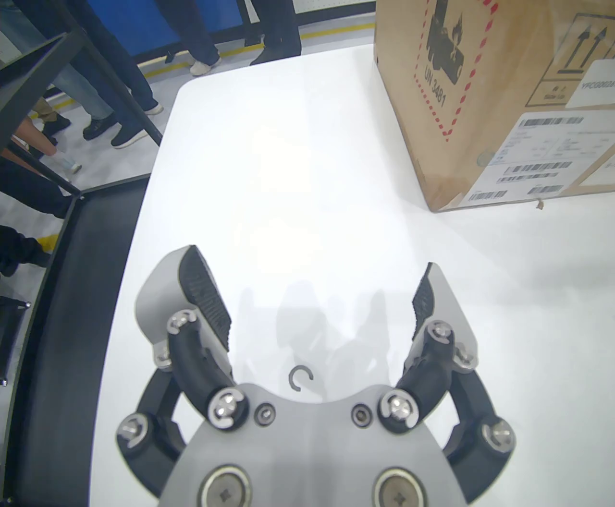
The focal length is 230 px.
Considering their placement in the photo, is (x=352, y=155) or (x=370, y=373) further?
(x=352, y=155)

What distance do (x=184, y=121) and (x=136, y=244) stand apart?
20.6cm

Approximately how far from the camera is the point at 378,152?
257mm

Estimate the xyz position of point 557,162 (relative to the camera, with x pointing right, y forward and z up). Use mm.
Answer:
(189, 162, 71)

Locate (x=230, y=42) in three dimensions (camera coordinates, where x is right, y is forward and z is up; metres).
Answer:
(-0.695, 1.811, 1.754)

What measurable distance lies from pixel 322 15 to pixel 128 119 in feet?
5.29

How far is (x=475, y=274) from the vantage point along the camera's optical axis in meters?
0.19

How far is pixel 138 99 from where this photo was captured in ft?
4.69

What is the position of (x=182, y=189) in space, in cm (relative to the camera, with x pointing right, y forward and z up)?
(-16.0, 27.7, 7.9)

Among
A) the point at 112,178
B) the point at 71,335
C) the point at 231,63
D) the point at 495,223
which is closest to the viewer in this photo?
the point at 495,223

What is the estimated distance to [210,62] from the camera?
1.61 meters

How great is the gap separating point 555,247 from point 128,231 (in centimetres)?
79.4

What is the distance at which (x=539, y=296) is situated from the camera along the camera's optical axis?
17.3 cm

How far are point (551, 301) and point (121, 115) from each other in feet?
6.57

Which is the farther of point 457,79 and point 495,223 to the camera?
point 495,223

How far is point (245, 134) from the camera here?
0.30 metres

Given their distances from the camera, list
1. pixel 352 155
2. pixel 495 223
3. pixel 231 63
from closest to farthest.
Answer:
pixel 495 223, pixel 352 155, pixel 231 63

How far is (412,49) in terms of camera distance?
19.8 centimetres

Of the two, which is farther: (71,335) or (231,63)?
(231,63)

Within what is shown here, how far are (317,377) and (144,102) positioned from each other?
204.4 cm

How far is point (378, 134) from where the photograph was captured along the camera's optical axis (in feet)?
0.88

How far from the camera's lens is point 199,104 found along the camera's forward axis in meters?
0.35

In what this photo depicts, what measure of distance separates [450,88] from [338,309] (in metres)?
0.18
